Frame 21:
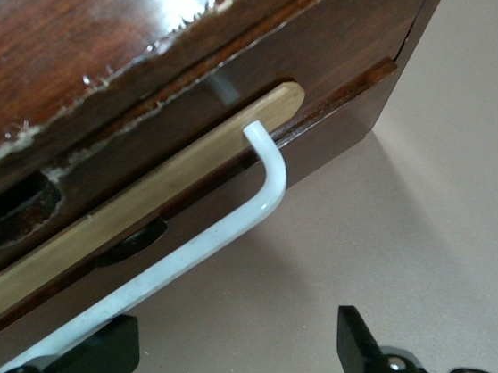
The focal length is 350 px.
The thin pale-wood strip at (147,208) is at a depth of one hundred forty-three millimetres.
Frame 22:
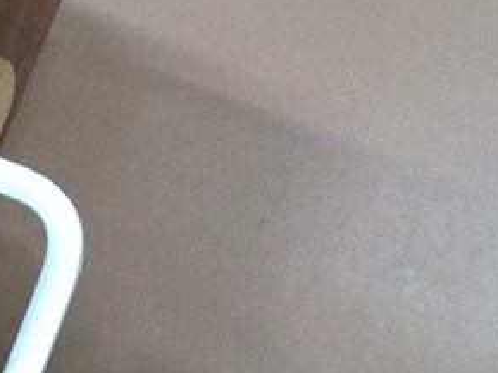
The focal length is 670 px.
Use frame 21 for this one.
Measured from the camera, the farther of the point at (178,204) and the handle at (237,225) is the point at (178,204).
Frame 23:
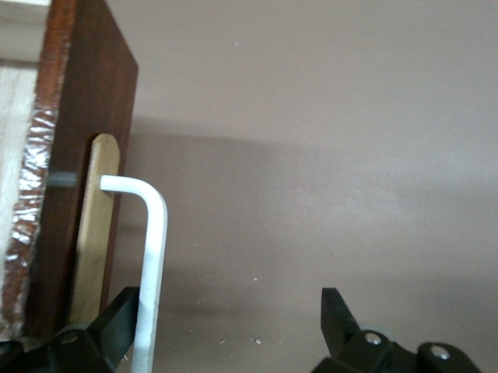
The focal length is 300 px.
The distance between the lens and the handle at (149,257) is one hundred thirty-eight millimetres.
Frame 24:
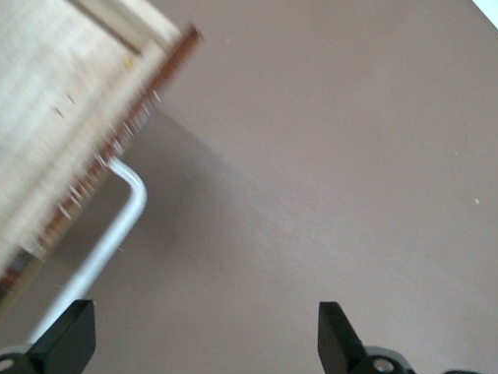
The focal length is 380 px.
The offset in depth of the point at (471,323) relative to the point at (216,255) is one hundred thirty-six millimetres.
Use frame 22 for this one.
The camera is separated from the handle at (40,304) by one hundred thirty millimetres.
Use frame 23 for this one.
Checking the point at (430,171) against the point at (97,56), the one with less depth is the point at (97,56).
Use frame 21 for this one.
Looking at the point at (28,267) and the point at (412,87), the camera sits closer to the point at (28,267).
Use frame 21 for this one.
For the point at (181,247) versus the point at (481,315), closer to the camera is the point at (181,247).
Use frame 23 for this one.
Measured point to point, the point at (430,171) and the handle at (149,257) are two hundred seventy-eight millimetres apart.
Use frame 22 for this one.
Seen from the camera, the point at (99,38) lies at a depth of two hundred ninety-two millimetres.
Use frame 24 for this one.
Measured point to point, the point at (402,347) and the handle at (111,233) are three hundred eighty-seven millimetres apart.
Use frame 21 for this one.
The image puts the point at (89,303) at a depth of two hundred eighteen millimetres.
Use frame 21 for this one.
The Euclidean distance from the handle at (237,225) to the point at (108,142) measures fifty millimetres.
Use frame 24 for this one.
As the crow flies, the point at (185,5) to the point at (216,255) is two hundred fifty-seven millimetres.
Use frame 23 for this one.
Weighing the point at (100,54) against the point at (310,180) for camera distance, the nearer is the point at (100,54).
